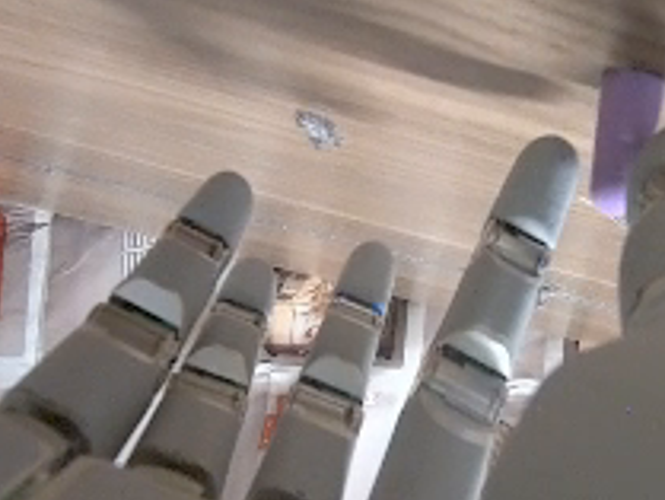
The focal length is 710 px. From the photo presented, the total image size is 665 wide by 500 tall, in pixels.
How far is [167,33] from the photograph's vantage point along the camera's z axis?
0.188m

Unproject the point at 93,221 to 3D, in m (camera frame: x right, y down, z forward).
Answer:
(-0.216, -0.021, 0.670)

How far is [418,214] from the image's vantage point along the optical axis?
0.316 metres

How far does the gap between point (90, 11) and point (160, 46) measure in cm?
1.8

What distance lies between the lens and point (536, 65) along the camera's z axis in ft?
0.498

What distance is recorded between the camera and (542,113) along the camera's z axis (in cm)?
17.5

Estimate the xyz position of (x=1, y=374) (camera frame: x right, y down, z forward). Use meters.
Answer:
(-0.314, 0.113, 0.686)

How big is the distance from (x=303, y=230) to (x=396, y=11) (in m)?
0.293

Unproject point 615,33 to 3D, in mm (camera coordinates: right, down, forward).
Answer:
(52, -36, 132)

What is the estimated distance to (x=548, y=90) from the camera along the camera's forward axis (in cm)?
16.2

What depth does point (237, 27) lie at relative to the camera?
173 millimetres

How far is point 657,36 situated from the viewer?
5.09 inches

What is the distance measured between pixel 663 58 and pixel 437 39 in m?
0.045

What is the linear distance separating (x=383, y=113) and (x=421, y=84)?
2.8cm

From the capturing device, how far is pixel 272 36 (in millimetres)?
173

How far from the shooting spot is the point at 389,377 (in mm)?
686
